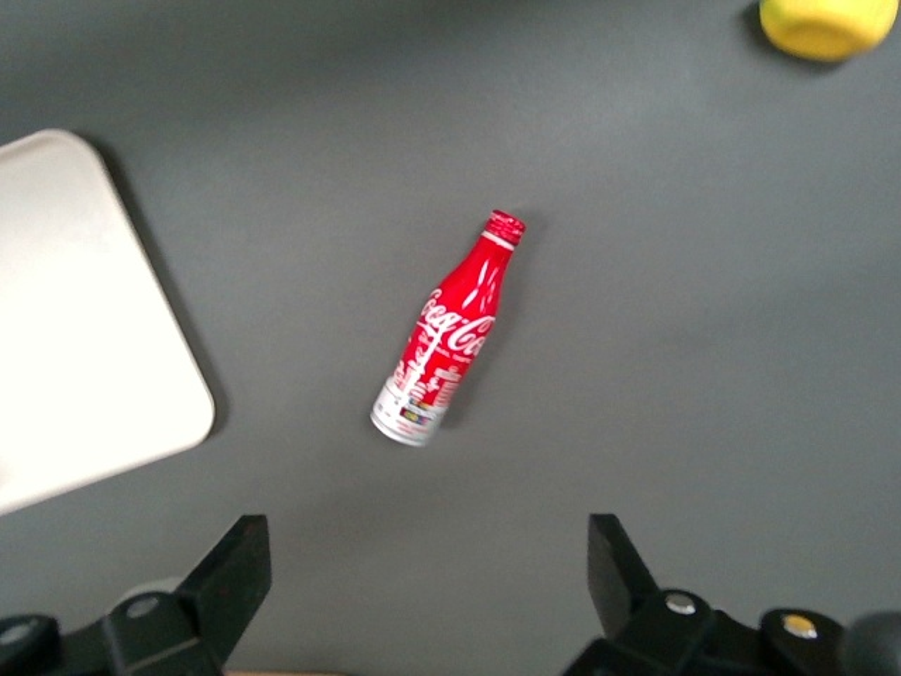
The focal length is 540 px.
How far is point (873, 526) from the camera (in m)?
0.470
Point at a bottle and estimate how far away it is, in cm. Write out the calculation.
Position in the image: (455, 323)
Edge pixels: (395, 440), (509, 215)
Size in the image = √((509 - 395)² + (440 - 215)²) = 252 px
True size ≈ 18.9 cm
Distance from the camera = focal length · true size / size in the image = 540 · 18.9 / 252 = 40.5 cm
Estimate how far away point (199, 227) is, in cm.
42.9
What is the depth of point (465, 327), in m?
0.391
